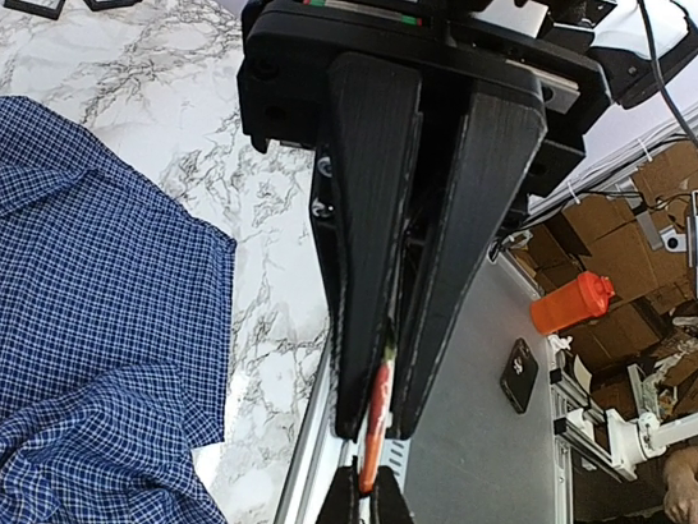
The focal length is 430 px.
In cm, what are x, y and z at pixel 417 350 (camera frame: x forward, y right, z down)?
(8.4, 1.3, 1.8)

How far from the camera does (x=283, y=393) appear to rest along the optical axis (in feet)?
1.186

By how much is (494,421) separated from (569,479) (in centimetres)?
27.1

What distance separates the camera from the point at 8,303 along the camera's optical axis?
23.0cm

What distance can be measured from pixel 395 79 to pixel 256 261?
0.344 m

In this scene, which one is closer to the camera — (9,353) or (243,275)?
(9,353)

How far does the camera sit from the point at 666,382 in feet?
8.793

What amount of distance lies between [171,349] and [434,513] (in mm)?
321

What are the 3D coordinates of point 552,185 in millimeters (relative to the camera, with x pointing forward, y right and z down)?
(124, 64, -24)

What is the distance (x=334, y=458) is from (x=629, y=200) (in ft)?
2.252

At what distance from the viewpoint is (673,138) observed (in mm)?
578

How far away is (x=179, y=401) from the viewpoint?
0.868 ft

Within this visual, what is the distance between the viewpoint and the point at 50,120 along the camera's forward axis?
289 millimetres

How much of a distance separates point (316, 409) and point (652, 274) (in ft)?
8.462

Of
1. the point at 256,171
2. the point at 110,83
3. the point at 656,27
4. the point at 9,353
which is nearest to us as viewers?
the point at 9,353

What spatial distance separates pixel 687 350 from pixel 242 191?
3354 mm

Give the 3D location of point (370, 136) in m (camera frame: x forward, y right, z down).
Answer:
(0.083, 0.004, -0.025)

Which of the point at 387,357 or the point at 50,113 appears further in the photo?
the point at 50,113

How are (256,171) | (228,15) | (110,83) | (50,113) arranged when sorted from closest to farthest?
(50,113)
(110,83)
(256,171)
(228,15)

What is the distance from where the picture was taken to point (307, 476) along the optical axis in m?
0.336

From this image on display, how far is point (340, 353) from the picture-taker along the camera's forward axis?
82mm

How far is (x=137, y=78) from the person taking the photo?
0.404 meters

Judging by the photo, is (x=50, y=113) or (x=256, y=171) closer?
(x=50, y=113)
